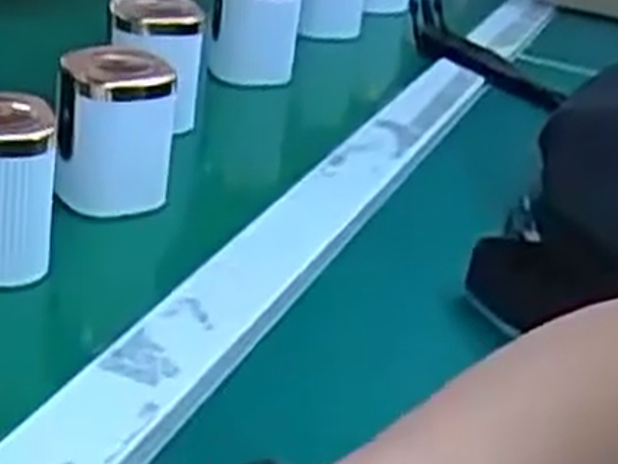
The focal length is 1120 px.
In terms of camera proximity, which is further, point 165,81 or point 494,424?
point 165,81

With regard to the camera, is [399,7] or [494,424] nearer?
[494,424]

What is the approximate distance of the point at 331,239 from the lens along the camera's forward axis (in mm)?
548

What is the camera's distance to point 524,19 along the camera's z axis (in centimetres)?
96.5

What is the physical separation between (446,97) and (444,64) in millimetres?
64

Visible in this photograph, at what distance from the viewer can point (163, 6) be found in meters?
0.644

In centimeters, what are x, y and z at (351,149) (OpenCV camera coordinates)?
(2.3, -4.7, 64.1)

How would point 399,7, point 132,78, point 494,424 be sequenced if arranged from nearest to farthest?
1. point 494,424
2. point 132,78
3. point 399,7

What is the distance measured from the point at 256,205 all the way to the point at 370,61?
17.4 centimetres

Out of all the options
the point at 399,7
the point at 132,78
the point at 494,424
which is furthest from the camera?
the point at 399,7

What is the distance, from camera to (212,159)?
78.5cm

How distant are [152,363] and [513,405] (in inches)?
5.63

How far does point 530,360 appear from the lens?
0.372 meters

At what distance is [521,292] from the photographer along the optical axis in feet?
1.705

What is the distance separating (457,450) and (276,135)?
19.34 inches

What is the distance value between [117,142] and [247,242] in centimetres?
7.8

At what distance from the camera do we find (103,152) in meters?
0.529

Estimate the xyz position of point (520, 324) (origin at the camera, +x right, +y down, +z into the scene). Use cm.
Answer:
(8.9, 3.9, 51.3)

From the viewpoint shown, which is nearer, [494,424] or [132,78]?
[494,424]

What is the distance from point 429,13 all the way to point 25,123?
455mm

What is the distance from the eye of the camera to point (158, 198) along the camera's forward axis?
55.2cm

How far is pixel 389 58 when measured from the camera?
0.962m

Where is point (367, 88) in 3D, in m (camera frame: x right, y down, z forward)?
(0.049, -0.124, 0.980)
